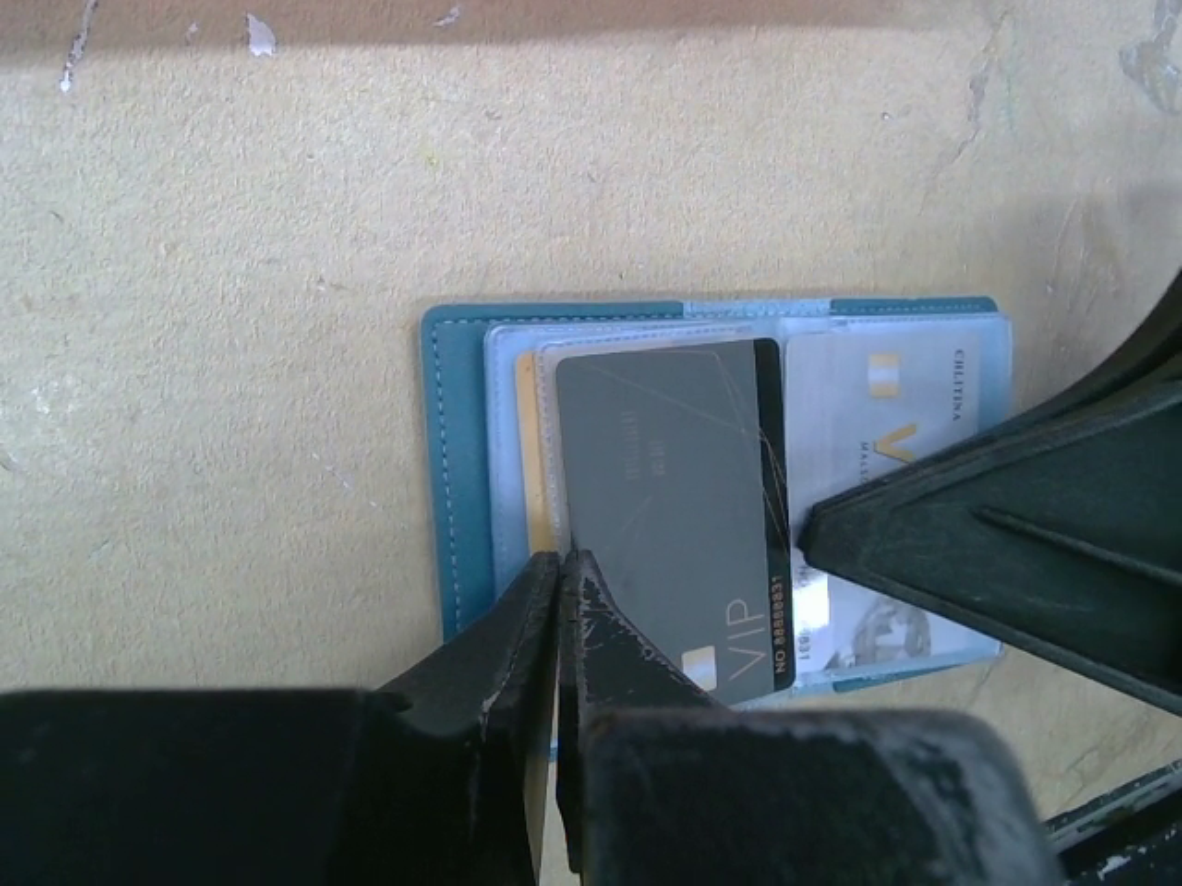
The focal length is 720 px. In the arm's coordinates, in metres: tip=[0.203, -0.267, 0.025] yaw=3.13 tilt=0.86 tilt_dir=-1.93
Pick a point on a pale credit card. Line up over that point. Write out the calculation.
Pale credit card: at (880, 395)
Going straight down, the gripper lands at: (538, 557)
Error right in the picture: about 0.085 m
Error up in the picture: about 0.038 m
Picture right, in the arm's axes = (cos(yaw), sin(yaw)) = (cos(3.13), sin(3.13)) = (-1.000, 0.012)
Picture up, in the arm's axes = (-sin(yaw), cos(yaw)) = (-0.012, -1.000)
Move = error right * picture right + error up * picture up = 0.085 * (-1.000, 0.012) + 0.038 * (-0.012, -1.000) = (-0.085, -0.037) m
New position = tip + move = (0.203, -0.267) + (-0.085, -0.037) = (0.118, -0.304) m
Distance to move = sqrt((-0.085)^2 + (-0.037)^2) = 0.093 m
Lined up already (within 0.02 m)? 0.093 >= 0.02, so no
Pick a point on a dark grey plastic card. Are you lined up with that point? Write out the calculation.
Dark grey plastic card: at (671, 432)
Going straight down, the gripper lands at: (538, 557)
Error right in the picture: about 0.027 m
Error up in the picture: about 0.028 m
Picture right, in the arm's axes = (cos(yaw), sin(yaw)) = (cos(3.13), sin(3.13)) = (-1.000, 0.012)
Picture up, in the arm's axes = (-sin(yaw), cos(yaw)) = (-0.012, -1.000)
Move = error right * picture right + error up * picture up = 0.027 * (-1.000, 0.012) + 0.028 * (-0.012, -1.000) = (-0.027, -0.028) m
New position = tip + move = (0.203, -0.267) + (-0.027, -0.028) = (0.176, -0.295) m
Distance to move = sqrt((-0.027)^2 + (-0.028)^2) = 0.039 m
Lined up (within 0.02 m)? 0.039 >= 0.02, so no
